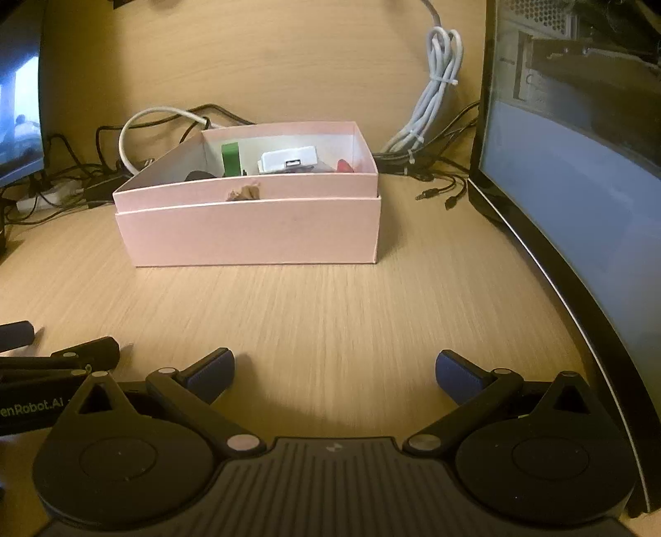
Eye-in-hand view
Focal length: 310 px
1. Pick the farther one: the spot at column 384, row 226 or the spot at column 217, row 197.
The spot at column 384, row 226
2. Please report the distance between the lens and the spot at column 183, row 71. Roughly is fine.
Approximately 306 millimeters
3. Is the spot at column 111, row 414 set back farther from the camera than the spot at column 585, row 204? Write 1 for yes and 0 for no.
0
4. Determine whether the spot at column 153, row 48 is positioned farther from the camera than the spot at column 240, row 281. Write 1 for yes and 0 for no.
1
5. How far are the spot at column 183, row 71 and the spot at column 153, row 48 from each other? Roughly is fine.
Approximately 68 millimeters
